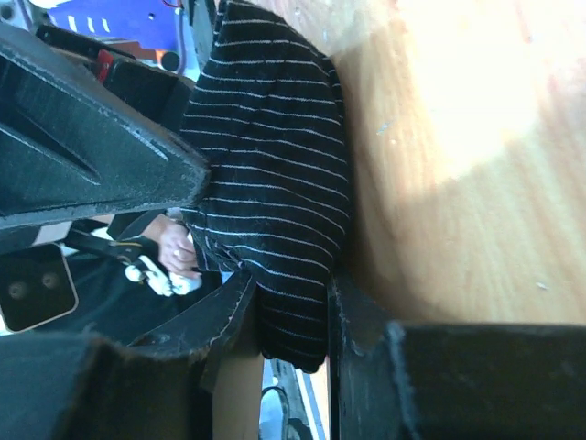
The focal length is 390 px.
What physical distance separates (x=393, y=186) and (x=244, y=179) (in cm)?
4.5

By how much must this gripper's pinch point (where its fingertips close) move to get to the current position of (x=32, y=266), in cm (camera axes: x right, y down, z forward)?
(-14.5, 0.8, 7.2)

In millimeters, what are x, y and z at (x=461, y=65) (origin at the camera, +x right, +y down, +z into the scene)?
(33, -30, 75)

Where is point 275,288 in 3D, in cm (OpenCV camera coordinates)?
(-0.5, 2.0, 11.7)

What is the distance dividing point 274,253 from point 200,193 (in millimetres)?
29

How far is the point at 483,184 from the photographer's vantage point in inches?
2.97

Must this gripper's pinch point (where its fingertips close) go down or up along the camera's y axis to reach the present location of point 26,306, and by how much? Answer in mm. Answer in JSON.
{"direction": "down", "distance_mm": 29}

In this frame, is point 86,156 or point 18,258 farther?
point 18,258

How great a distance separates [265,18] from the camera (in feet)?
0.388

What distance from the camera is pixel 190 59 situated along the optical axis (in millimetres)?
577

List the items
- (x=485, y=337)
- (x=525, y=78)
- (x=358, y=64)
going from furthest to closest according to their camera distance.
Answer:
(x=358, y=64), (x=525, y=78), (x=485, y=337)

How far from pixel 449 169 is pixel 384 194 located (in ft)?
0.102

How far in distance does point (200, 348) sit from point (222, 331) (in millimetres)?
15

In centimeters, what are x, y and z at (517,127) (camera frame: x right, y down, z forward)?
(3.9, -1.6, 6.5)

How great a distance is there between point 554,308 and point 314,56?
3.74 inches

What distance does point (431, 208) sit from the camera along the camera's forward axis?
9.3 centimetres

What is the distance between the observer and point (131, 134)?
115 mm

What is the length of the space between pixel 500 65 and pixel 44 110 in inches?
4.95

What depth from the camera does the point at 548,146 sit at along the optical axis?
60 millimetres

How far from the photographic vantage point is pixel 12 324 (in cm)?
20.5

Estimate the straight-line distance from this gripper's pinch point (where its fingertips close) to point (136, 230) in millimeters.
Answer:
140

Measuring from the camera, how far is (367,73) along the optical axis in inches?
4.29

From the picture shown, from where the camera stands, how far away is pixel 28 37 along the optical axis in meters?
0.119

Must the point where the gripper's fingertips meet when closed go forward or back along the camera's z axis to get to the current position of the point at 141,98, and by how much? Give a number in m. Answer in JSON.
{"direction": "forward", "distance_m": 0.043}

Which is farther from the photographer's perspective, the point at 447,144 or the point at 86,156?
the point at 86,156

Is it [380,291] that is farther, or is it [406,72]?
[380,291]

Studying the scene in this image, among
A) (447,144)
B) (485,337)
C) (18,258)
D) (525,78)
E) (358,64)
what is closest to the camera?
(485,337)
